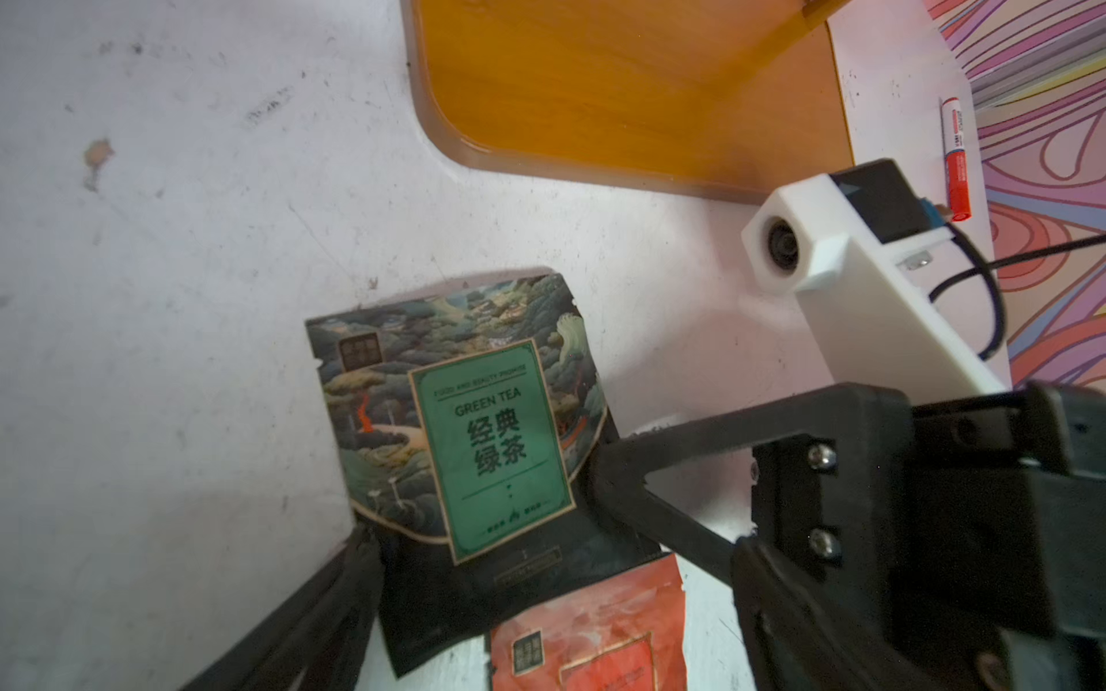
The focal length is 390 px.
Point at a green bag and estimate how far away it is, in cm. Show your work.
Pixel: (489, 443)
Edges: (446, 295), (526, 609)
Size in the image = √((526 - 446)² + (609 - 295)²) = 324 px
Physical size ≈ 8.9 cm
Depth = focal length × physical size / size in the image = 390 × 8.9 / 324 = 10.7 cm
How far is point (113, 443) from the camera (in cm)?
7.6
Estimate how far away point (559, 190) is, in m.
0.14
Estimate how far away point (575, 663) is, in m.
0.12
